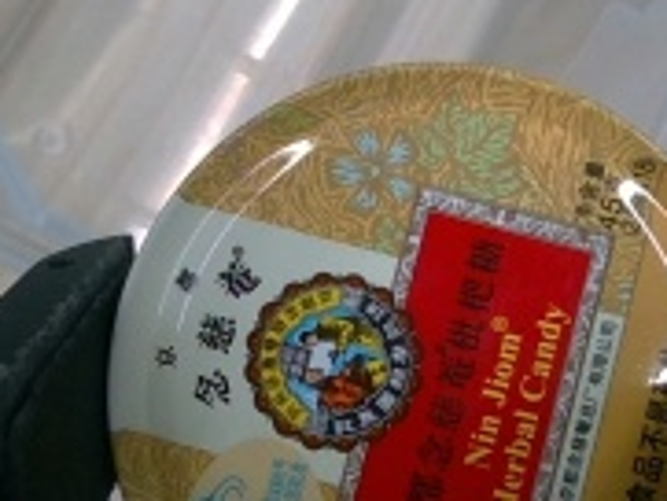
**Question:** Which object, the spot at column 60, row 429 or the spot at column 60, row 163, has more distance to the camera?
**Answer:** the spot at column 60, row 163

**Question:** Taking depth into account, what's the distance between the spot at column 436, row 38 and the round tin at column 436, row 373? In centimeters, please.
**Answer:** roughly 19.3 cm

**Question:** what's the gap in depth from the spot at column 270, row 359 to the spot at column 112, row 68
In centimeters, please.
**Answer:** roughly 17.5 cm

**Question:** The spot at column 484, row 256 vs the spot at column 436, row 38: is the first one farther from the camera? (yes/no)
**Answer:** no

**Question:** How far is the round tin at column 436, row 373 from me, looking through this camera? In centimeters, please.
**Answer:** roughly 8.1 cm

